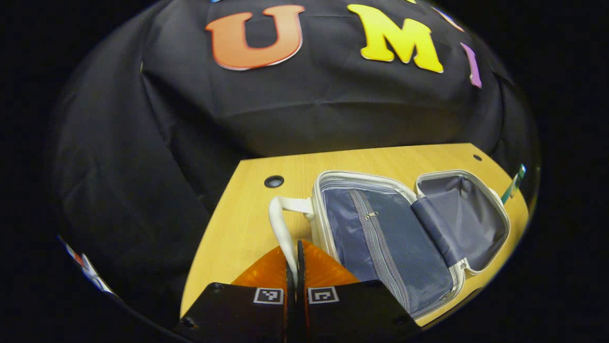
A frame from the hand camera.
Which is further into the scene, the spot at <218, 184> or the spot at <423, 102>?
The spot at <218, 184>
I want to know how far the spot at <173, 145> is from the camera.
Roughly 436 millimetres
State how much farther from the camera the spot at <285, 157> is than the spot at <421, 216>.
Roughly 313 millimetres
